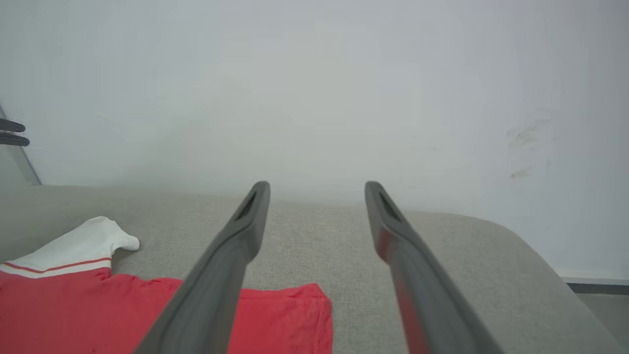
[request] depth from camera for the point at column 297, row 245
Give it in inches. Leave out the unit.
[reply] 13.4
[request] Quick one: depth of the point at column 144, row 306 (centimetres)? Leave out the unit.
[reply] 24.9
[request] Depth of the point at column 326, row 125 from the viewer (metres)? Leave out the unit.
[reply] 0.539
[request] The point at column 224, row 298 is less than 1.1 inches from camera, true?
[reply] no
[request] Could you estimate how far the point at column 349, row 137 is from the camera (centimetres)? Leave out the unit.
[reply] 54.3
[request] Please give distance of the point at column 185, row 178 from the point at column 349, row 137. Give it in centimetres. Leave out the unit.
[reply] 45.6
